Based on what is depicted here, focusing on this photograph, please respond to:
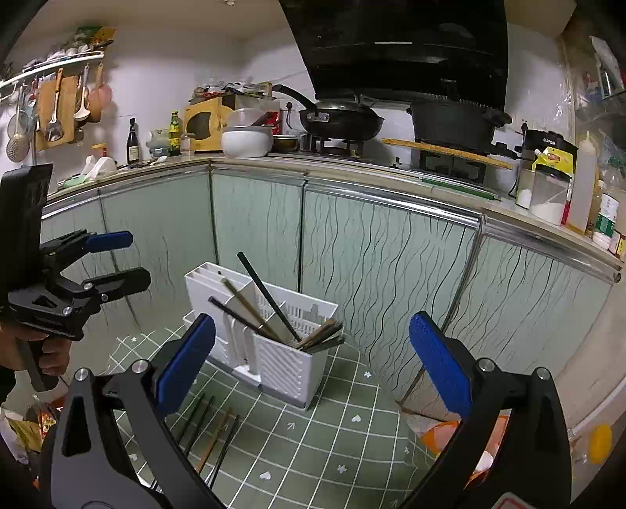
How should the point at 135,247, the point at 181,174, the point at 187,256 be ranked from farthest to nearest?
the point at 187,256 > the point at 181,174 > the point at 135,247

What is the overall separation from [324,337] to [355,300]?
17.55 inches

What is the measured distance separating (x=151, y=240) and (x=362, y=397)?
0.81 metres

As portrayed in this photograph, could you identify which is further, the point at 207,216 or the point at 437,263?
the point at 207,216

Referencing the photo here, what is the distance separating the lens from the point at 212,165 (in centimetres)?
83.5

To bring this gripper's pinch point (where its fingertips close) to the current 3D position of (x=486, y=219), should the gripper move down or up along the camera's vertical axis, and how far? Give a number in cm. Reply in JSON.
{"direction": "up", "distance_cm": 9.8}

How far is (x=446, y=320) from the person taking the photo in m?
0.50

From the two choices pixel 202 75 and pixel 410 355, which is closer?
pixel 410 355

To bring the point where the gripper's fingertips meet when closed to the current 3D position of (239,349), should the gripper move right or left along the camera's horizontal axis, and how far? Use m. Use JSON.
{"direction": "left", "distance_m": 0.108}

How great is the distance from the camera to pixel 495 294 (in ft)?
1.32

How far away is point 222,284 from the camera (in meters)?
0.34

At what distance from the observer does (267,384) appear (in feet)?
1.10

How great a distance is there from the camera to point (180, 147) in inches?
42.38

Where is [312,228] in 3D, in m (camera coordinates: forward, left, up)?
(0.662, -0.005, 0.061)

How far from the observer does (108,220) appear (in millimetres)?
564

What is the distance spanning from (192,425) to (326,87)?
1314mm

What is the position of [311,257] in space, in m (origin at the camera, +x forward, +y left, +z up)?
(0.698, -0.002, -0.019)

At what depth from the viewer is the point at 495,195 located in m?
0.43

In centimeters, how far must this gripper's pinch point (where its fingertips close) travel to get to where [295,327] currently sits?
25.2

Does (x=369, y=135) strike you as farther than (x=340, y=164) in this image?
Yes

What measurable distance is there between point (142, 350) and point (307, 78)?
1.39 m

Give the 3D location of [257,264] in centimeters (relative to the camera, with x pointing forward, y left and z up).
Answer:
(85.4, 19.1, -4.9)

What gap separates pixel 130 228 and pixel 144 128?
28.54 inches

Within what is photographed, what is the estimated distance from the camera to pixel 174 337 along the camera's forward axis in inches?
17.58

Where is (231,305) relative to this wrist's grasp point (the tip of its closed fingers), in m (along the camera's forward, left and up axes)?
(0.189, 0.111, -0.041)

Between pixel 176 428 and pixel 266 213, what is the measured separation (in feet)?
2.08

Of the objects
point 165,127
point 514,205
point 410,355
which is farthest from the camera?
point 165,127
